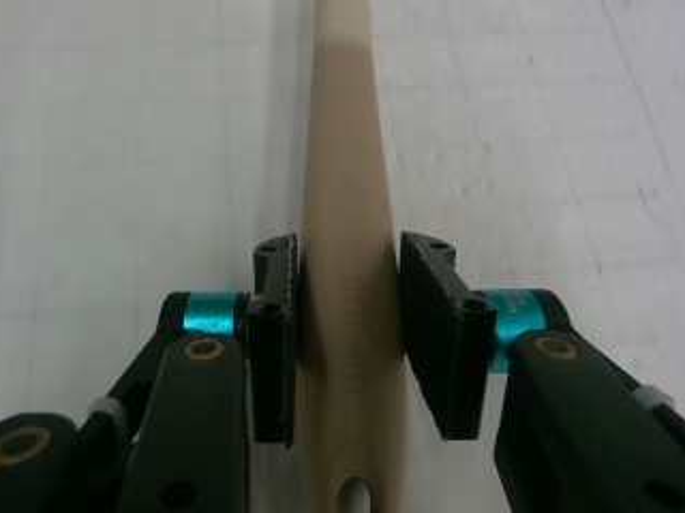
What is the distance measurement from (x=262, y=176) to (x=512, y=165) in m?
0.07

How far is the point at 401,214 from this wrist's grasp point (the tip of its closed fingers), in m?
0.03

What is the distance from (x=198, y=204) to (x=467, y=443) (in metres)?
0.09

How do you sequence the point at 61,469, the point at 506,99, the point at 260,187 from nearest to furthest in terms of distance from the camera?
the point at 61,469, the point at 260,187, the point at 506,99

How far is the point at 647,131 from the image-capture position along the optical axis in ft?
0.48

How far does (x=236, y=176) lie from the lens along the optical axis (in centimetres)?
12.3

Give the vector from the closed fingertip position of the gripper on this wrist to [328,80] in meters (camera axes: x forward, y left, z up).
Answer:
(0.007, 0.002, 0.054)

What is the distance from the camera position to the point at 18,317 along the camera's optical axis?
10.4 centimetres

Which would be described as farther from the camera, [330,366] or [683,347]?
[683,347]

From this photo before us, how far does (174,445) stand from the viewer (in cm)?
4.9

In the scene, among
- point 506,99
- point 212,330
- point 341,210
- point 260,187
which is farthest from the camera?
point 506,99

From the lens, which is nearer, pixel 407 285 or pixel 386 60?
pixel 407 285

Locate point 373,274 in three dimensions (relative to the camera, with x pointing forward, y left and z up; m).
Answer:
(0.092, -0.006, -0.004)

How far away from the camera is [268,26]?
14.1 centimetres

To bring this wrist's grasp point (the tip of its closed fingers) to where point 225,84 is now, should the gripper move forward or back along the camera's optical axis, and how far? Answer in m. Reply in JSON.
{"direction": "forward", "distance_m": 0.019}

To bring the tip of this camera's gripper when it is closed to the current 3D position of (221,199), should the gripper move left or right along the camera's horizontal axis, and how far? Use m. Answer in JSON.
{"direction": "left", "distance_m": 0.031}

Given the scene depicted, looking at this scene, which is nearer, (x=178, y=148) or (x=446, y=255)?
(x=446, y=255)

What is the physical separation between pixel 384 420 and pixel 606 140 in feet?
0.37

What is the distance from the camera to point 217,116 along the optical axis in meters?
0.13

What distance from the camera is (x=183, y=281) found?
0.367 ft

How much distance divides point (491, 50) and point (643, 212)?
65 mm

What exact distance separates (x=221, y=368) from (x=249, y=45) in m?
0.11

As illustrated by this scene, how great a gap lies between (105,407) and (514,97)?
0.14 m

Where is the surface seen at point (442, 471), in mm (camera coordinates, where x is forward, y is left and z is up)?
(106, -22, -48)

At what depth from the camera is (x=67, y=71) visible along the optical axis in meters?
0.13

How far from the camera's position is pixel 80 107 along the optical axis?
0.12 meters

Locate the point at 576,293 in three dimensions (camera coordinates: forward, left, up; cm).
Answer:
(12.5, -6.0, -1.0)
